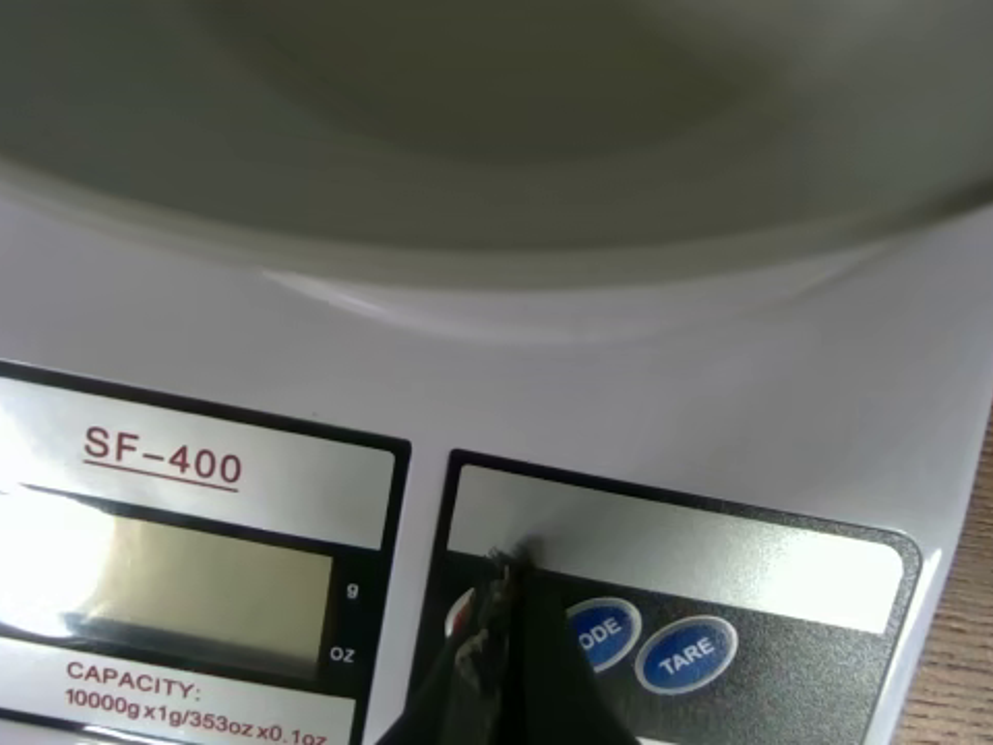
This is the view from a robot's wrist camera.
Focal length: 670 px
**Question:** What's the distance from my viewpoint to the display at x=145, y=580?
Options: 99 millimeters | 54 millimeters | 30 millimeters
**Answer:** 99 millimeters

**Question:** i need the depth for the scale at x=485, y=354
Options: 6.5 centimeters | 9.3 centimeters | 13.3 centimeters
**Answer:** 9.3 centimeters

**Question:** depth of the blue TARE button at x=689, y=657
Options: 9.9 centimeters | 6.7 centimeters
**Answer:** 9.9 centimeters

